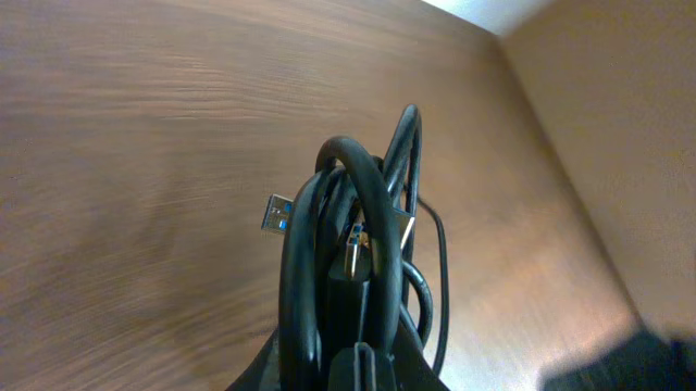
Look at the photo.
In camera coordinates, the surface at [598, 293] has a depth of 65 cm.
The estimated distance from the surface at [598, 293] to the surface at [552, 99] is 44 cm.
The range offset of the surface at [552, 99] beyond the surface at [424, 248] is 45 cm.
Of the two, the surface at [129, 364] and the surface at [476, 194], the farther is the surface at [476, 194].
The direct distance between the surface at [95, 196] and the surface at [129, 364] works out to 9 cm.
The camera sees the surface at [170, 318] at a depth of 20 cm.
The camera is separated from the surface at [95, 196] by 20 cm.
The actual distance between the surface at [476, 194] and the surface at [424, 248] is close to 16 cm.
